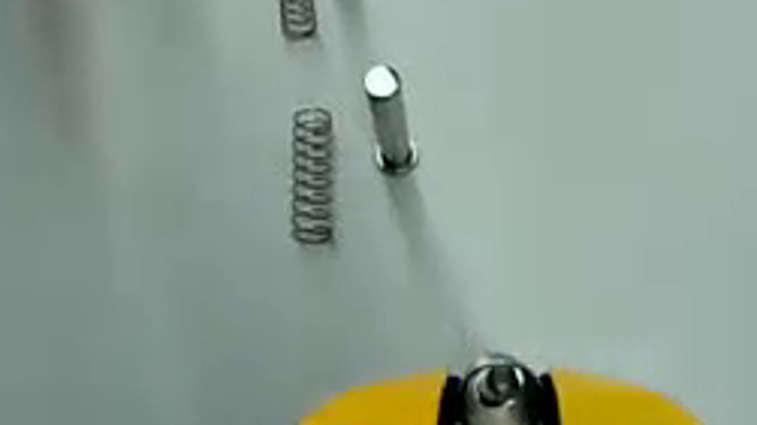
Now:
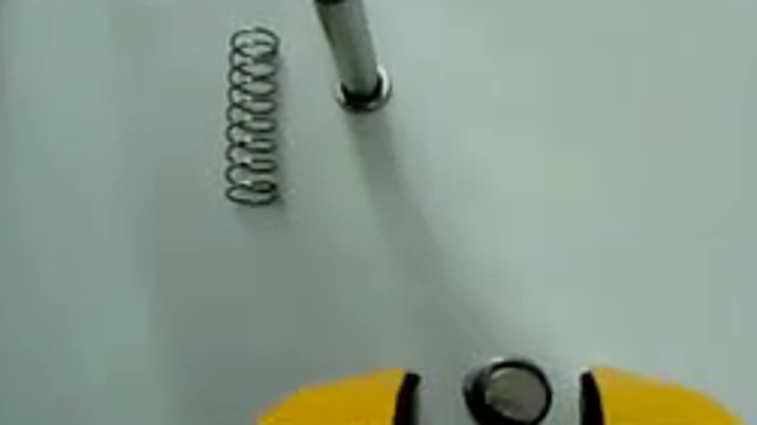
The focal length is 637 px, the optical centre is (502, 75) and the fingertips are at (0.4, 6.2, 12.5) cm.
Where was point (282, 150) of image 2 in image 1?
[334, 202]
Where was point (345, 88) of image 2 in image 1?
[384, 156]
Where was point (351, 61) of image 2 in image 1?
[394, 140]
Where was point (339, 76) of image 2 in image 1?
[379, 147]
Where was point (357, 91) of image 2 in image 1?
[393, 159]
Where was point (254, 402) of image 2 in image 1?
[301, 405]
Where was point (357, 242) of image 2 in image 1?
[396, 276]
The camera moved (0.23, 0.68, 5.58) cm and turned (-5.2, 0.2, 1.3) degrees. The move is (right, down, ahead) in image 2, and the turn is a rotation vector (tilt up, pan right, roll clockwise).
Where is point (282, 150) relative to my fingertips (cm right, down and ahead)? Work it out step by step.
Same point in image 1: (334, 202)
Lens distortion: too large to triangulate
Depth: about 18.1 cm
Right of the camera: about -6.6 cm
Down from the camera: about 2.2 cm
Offset = (right, down, depth) - fingertips = (-6.6, 2.2, 18.1) - (0.4, 6.2, 12.5) = (-7.0, -4.0, 5.6) cm
Between the fingers? no
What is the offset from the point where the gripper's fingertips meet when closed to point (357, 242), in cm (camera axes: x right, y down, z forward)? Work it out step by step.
Same point in image 1: (396, 276)
Lens distortion: small
With the camera's turn undone = (396, 276) rotated by (5.2, -0.2, -1.3) degrees = (400, 216)
Shift in x = 400 - 357 = 43 px
Pixels from centre = 400 - 502 = -102 px
Depth = (focal length * move right - pixels from centre * move ahead) / shift = (637 * 0.23 - (-102) * 5.58) / 43 = (146.51 - (-569.16)) / 43 = 715.67 / 43 = 16.6 cm
Right of the camera: about -4.0 cm
Down from the camera: about 4.6 cm
Offset = (right, down, depth) - fingertips = (-4.0, 4.6, 16.6) - (0.4, 6.2, 12.5) = (-4.4, -1.6, 4.1) cm
Between the fingers? no
